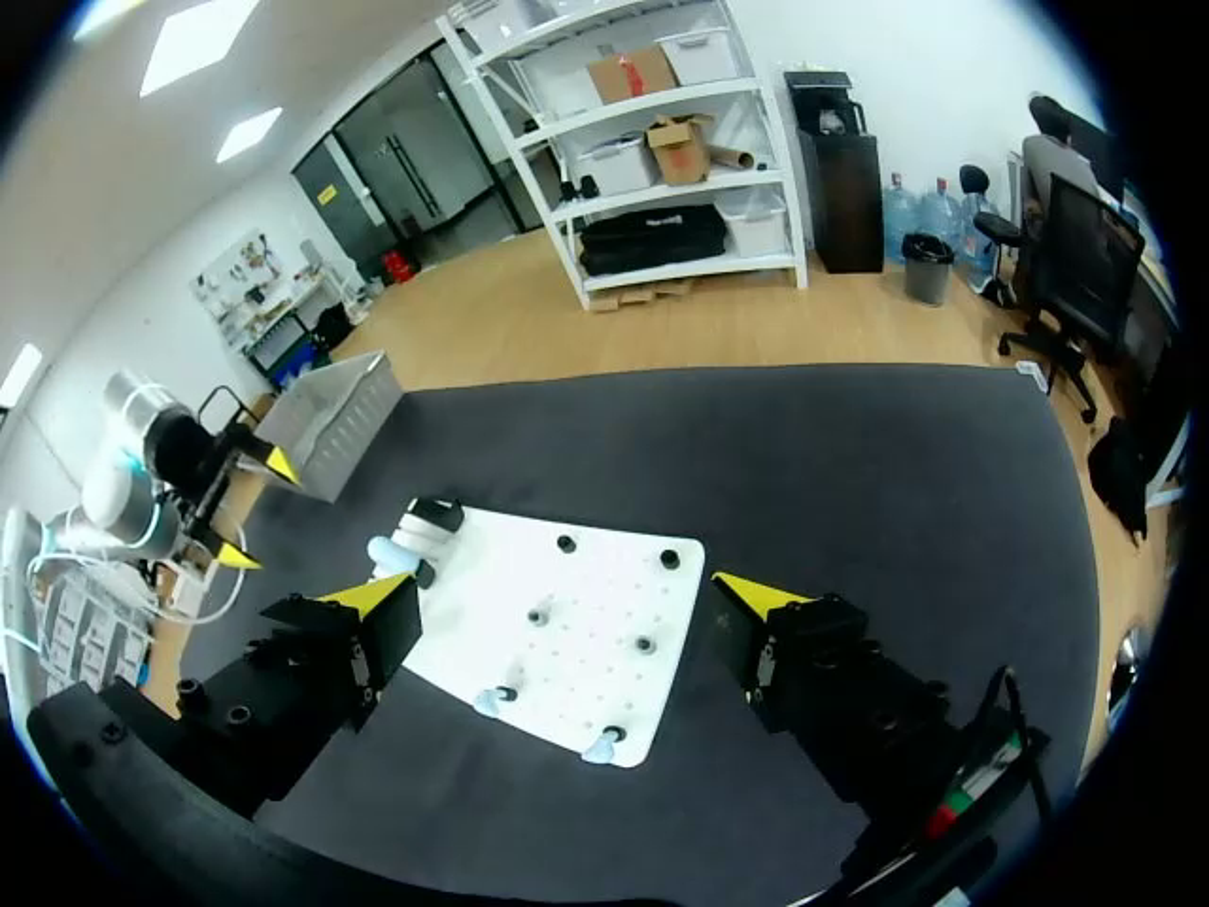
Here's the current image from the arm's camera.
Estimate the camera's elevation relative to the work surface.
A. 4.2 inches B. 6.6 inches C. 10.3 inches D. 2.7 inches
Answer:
C.
